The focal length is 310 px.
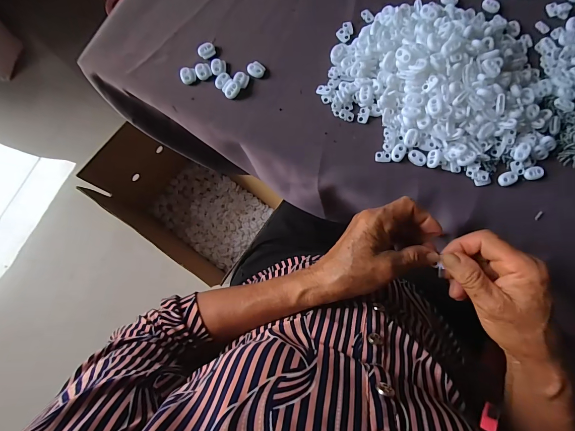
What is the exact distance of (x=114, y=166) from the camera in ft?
2.193

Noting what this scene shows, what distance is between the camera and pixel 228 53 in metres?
0.395

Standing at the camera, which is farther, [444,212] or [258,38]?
[258,38]

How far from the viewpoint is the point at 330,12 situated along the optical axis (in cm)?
40.8

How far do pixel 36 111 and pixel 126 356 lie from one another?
4.441 feet

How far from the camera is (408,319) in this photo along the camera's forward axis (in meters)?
0.307

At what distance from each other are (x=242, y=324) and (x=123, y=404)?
11.6 centimetres

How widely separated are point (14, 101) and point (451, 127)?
1426 mm

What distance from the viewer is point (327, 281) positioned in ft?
0.864

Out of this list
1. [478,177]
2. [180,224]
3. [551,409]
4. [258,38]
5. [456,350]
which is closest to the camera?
[551,409]

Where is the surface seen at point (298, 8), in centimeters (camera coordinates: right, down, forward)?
(1.5, -27.6, 40.9)

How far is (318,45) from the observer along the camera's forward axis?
0.398m

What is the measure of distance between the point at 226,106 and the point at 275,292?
0.239 m

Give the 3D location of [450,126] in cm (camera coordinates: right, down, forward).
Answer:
(18.8, -10.3, 35.4)

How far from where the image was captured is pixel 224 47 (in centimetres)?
39.8

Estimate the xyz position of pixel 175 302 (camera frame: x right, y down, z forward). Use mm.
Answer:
(-112, 87, 308)

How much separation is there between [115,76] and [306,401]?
1.386 feet

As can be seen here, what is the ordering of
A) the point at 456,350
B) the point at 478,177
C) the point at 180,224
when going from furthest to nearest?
the point at 180,224, the point at 478,177, the point at 456,350

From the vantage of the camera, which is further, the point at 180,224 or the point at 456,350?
the point at 180,224

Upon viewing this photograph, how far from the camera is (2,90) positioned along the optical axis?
1.061 m

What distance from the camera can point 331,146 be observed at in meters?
0.375

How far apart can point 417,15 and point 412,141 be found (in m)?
0.155

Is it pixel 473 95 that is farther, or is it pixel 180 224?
pixel 180 224
